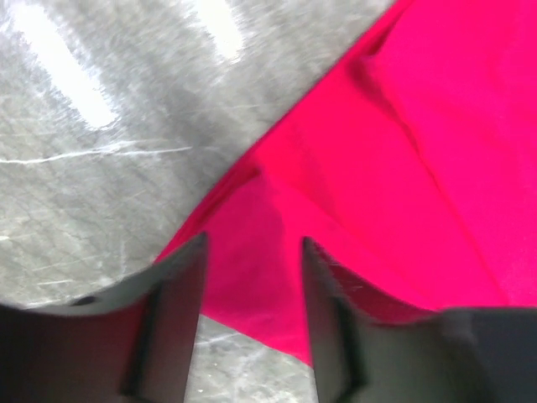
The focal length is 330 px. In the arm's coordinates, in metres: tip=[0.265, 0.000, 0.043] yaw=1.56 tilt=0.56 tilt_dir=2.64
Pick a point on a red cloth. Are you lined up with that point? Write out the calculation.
Red cloth: pixel (401, 164)
Spot straight below the gripper: (239, 213)
Offset right in the picture: about 0.095 m
Offset up in the picture: about 0.023 m
Picture right, in the arm's axes = (cos(yaw), sin(yaw)) = (cos(1.56), sin(1.56)) = (0.011, 1.000)
Picture up, in the arm's axes = (-sin(yaw), cos(yaw)) = (-1.000, 0.011)
Move = offset right * picture right + offset up * picture up = 0.095 * (0.011, 1.000) + 0.023 * (-1.000, 0.011) = (-0.022, 0.095) m
Target = tip + move = (0.265, 0.000) + (-0.022, 0.095) = (0.243, 0.095) m
Distance to move = sqrt((-0.022)^2 + 0.095^2) = 0.098 m
Lined up (within 0.02 m)? 0.098 >= 0.02, so no
